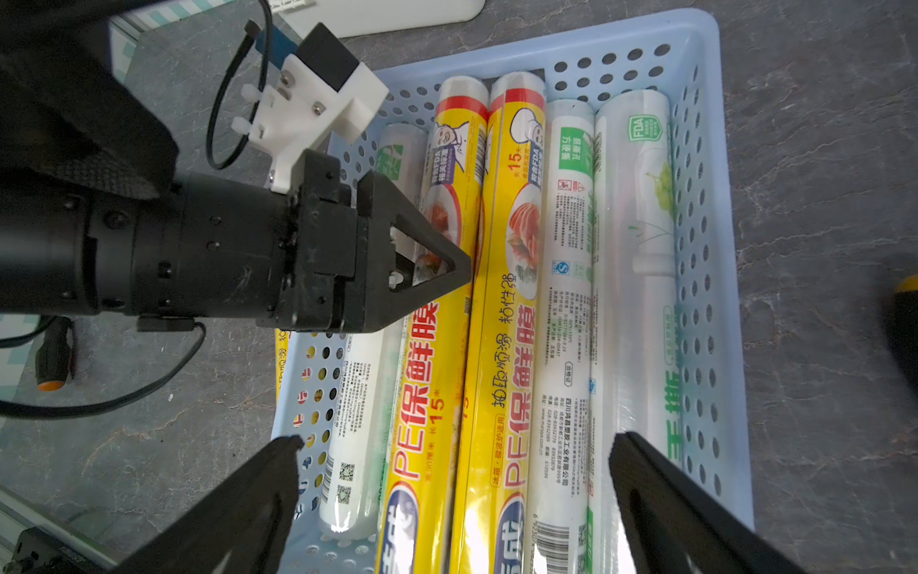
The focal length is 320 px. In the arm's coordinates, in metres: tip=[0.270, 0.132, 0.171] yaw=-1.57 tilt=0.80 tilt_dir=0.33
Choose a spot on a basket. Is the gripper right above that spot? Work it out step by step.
Basket: at (661, 50)
Where the gripper would land: (505, 425)
Gap right in the picture ≈ 0.107 m
Gap up in the picture ≈ 0.209 m
Picture right, in the arm's axes = (cos(yaw), sin(yaw)) = (cos(-1.57), sin(-1.57)) = (0.001, -1.000)
Picture up, in the arm's axes = (-sin(yaw), cos(yaw)) = (1.000, 0.001)
Move = gap right · picture right + gap up · picture up = 0.107 · (0.001, -1.000) + 0.209 · (1.000, 0.001) = (0.209, -0.107) m
Target = tip + move = (0.270, 0.132) + (0.209, -0.107) = (0.479, 0.025) m
Distance to move = √(0.209² + (-0.107)²) = 0.235 m
Lined up (within 0.02 m)? 0.235 ≥ 0.02, so no
